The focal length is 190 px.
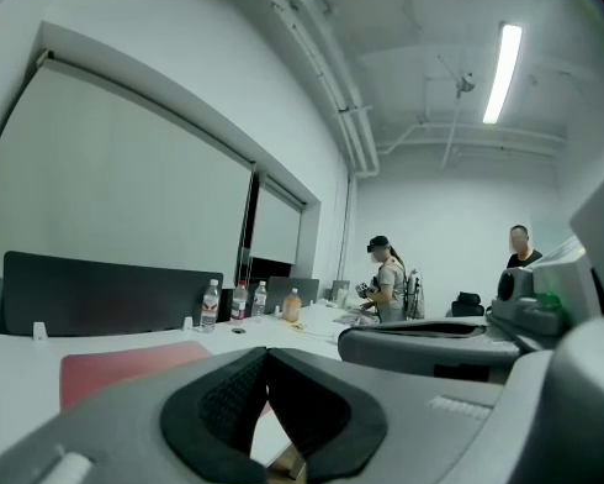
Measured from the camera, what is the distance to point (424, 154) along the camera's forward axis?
2823mm

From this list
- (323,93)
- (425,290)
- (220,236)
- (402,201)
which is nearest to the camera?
(220,236)

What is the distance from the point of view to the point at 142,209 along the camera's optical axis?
597mm

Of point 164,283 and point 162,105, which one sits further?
point 162,105

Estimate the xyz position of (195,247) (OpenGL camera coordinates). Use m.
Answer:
(-0.537, -0.023, -0.845)

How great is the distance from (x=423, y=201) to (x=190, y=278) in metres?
3.267

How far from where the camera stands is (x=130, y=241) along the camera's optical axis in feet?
1.825

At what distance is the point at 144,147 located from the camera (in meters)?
0.573

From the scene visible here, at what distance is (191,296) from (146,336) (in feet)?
0.767

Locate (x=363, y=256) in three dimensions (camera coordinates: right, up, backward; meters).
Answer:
(0.995, -0.222, -3.036)

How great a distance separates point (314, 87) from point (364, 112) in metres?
0.559

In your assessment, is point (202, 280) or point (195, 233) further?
point (195, 233)

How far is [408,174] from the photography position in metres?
2.902

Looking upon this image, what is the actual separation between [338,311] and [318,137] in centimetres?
170.1

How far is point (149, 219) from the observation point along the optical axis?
630mm

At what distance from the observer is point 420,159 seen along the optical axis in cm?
283.8

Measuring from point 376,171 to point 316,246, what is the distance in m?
1.774

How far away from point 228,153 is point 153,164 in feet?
1.510

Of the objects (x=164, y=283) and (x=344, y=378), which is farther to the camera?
(x=164, y=283)

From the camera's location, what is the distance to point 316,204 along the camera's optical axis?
190.7 cm

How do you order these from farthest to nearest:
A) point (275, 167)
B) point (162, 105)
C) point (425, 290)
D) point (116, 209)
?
point (425, 290) → point (275, 167) → point (162, 105) → point (116, 209)

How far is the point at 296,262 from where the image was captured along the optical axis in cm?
190.1

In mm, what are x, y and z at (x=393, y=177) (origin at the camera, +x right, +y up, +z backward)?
(1540, 1073, -2990)
